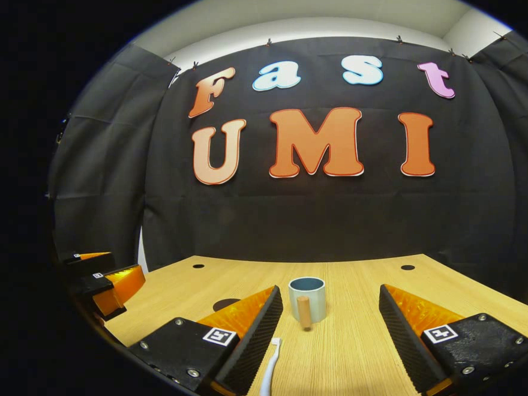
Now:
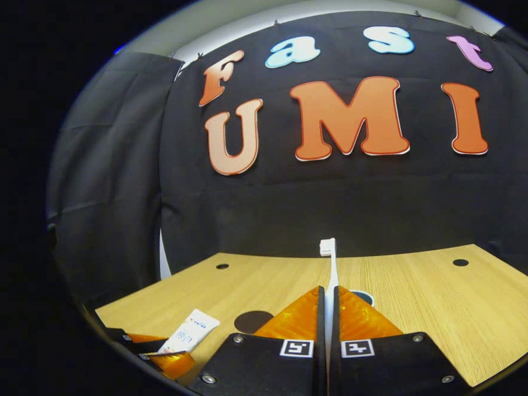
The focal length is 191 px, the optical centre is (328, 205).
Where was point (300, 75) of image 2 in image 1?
[280, 100]
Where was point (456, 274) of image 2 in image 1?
[402, 276]
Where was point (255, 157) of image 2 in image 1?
[235, 171]
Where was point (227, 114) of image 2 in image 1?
[213, 129]
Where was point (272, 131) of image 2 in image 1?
[251, 148]
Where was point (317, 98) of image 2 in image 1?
[292, 124]
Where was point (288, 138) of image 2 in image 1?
[265, 156]
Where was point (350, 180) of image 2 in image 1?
[312, 196]
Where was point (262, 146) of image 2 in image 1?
[241, 161]
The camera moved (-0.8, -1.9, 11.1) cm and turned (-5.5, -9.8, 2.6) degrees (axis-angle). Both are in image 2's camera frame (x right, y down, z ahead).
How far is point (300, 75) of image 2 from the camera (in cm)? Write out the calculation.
In image 1: (280, 100)
Lens distortion: too large to triangulate
Depth ~ 49.3 cm
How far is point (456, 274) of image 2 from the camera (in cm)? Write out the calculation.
In image 1: (402, 276)
Lens distortion: too large to triangulate
Depth ~ 39.5 cm
